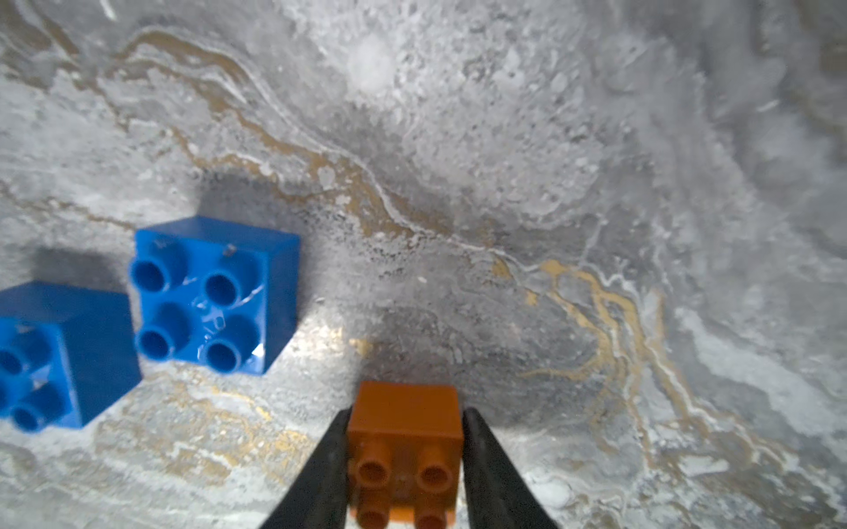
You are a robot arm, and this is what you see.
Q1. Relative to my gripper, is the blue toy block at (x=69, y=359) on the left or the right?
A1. I'd say left.

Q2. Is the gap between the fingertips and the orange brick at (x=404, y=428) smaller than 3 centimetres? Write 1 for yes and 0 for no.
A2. 1

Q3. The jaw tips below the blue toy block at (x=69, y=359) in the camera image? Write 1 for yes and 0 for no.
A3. 1.

